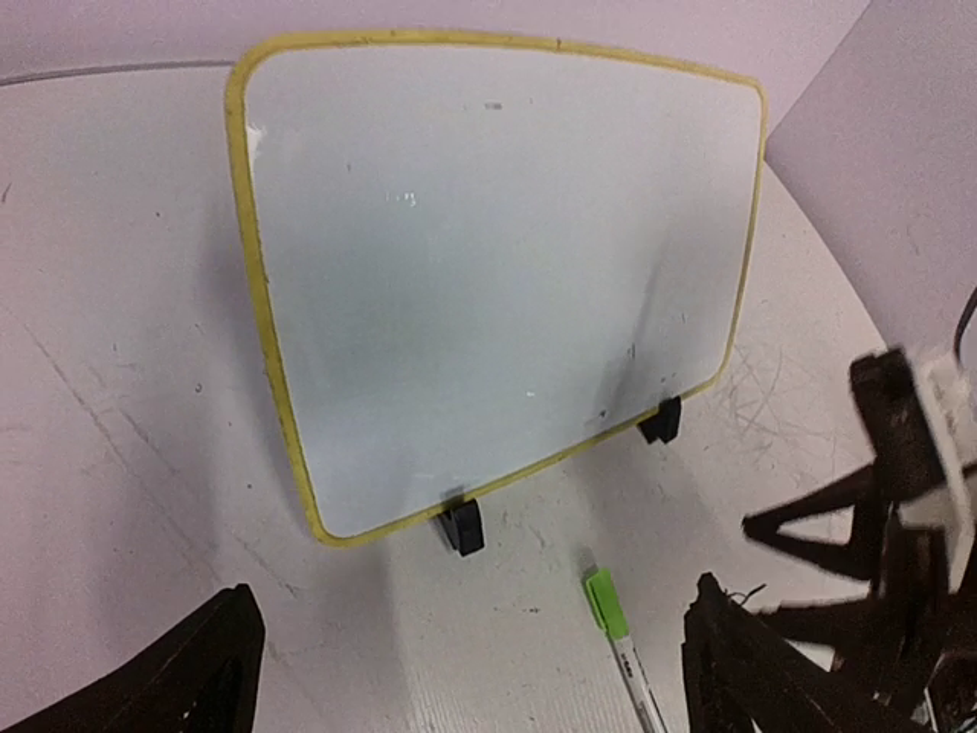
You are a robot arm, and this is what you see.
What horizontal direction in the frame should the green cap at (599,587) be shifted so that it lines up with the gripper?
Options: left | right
left
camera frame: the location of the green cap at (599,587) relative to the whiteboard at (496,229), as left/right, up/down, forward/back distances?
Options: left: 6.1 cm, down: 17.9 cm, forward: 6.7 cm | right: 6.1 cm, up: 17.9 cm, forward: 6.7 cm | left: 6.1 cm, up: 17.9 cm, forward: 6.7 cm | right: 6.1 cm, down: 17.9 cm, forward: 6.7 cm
right: 6.1 cm, down: 17.9 cm, forward: 6.7 cm
